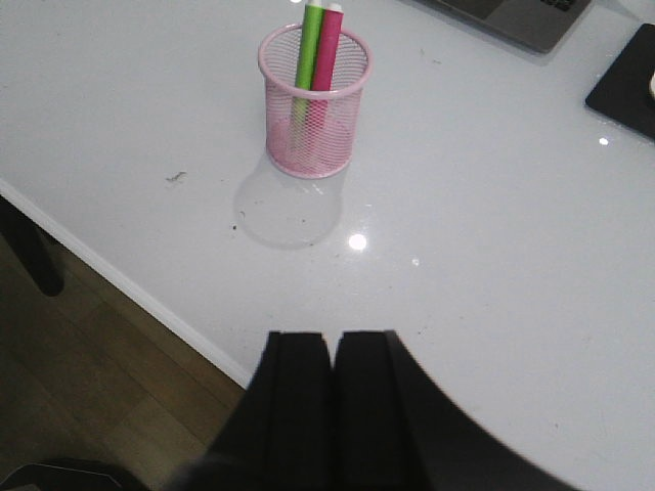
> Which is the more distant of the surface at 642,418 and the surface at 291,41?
The surface at 291,41 is deeper.
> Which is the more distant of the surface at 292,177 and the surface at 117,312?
The surface at 117,312 is deeper.
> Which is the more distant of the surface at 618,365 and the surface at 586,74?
The surface at 586,74 is deeper.
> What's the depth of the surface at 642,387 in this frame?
Maybe 0.368 m.
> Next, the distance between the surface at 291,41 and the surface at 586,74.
They're about 0.353 m apart.
